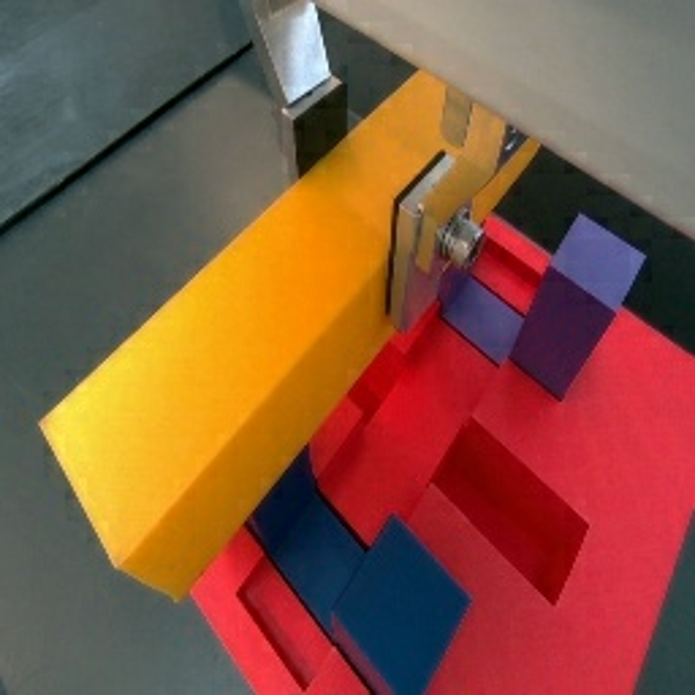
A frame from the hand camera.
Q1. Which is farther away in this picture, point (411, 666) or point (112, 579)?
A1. Farther: point (112, 579)

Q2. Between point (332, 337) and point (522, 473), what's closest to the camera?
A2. That would be point (332, 337).

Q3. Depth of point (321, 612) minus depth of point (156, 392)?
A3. 8.6cm farther.

